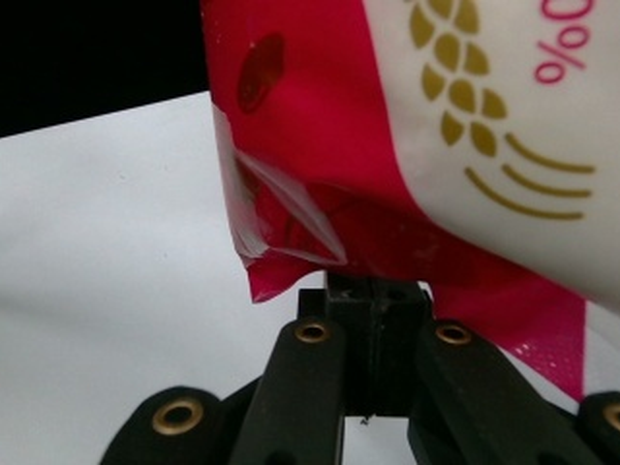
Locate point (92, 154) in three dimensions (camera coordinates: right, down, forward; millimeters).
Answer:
(-173, -62, 334)

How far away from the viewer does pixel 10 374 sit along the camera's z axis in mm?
182

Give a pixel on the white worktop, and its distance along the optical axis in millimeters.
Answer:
(80, 291), 220 millimeters

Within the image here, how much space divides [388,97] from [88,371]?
0.595ft

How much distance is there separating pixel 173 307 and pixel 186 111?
0.240m

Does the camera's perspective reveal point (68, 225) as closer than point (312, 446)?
No

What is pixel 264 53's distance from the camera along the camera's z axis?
6.7cm

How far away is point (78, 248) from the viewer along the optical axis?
9.67 inches

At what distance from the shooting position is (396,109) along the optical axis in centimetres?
6.3

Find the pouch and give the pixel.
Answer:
(487, 146)

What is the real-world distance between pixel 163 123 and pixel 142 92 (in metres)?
0.350

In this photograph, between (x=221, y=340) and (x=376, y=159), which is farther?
(x=221, y=340)

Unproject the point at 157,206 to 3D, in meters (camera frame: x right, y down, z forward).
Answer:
(-0.100, -0.017, 0.277)

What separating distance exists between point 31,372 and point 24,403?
0.049 ft

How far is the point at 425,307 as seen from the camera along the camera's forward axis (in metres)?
0.082

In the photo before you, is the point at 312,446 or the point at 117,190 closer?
the point at 312,446

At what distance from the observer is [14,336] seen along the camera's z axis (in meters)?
0.199

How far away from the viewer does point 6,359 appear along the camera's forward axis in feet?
0.619

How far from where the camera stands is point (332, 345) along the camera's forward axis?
0.073 metres
